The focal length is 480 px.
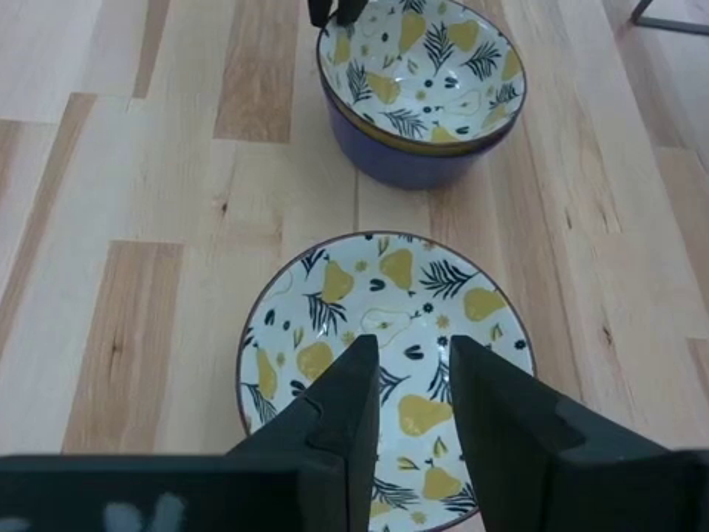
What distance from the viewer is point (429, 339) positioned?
9.39 inches

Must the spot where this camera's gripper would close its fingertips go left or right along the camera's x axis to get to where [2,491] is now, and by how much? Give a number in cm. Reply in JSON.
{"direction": "left", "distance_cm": 4.1}

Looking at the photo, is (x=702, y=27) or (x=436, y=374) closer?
(x=436, y=374)

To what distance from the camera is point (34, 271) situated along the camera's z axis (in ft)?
0.81

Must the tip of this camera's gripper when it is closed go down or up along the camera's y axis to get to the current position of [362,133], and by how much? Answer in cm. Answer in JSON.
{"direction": "up", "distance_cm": 9.0}

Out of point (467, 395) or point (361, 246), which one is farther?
point (361, 246)

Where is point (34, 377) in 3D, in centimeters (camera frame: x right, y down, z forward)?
(-14.8, 5.2, 22.4)

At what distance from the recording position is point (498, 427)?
0.07 meters

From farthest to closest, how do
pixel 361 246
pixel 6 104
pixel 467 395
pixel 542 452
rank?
pixel 6 104 → pixel 361 246 → pixel 467 395 → pixel 542 452

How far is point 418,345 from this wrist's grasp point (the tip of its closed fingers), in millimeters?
133

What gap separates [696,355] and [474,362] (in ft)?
0.87

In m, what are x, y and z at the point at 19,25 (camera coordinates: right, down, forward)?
(-0.218, -0.156, 0.316)

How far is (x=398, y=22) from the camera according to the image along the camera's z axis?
287 millimetres

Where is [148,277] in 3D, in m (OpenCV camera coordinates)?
(-0.107, 0.006, 0.253)

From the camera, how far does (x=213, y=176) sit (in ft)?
0.94

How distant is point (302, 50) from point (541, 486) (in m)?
0.34

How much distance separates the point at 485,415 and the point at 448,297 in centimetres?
14.9

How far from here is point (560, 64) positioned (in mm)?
376

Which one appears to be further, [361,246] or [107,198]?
[107,198]

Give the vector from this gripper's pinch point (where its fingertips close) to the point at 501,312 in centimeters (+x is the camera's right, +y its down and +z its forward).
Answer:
(5.1, 0.1, 10.1)

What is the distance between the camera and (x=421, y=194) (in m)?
0.30

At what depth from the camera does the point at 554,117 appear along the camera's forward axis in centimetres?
34.8

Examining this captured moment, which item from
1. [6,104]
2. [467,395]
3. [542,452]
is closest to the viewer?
[542,452]

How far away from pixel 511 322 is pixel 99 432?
0.19 m

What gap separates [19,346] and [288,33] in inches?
10.33

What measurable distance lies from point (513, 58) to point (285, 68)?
0.15 metres

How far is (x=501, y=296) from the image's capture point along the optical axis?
0.21 m
